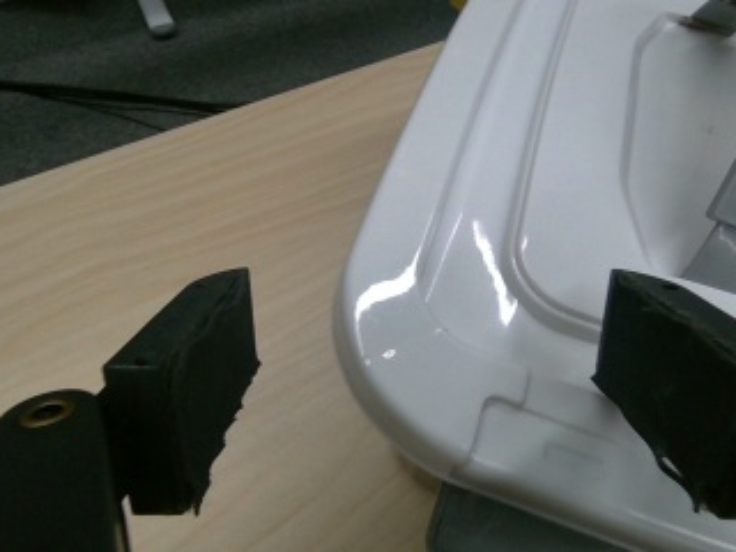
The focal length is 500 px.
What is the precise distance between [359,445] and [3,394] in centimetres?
16.5

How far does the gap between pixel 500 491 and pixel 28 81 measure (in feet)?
5.390

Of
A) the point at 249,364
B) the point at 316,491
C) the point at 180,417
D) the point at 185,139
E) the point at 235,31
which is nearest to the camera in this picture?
the point at 180,417

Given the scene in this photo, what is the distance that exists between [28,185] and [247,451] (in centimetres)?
21.5

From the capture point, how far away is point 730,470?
6.8cm

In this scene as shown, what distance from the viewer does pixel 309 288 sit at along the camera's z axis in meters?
0.268

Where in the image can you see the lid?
(541, 173)

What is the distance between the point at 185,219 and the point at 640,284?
0.841ft

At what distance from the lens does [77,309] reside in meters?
0.258

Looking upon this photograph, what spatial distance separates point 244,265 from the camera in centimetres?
27.4

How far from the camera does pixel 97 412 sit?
0.207 feet

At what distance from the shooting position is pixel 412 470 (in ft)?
0.715

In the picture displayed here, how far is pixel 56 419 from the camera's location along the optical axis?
62 mm

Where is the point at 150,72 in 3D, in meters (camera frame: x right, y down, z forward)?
(-0.592, -0.555, 1.374)

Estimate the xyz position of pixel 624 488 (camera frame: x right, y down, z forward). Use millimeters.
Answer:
(47, 39, 89)

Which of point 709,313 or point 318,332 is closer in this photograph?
point 709,313

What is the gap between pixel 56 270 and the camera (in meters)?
0.270
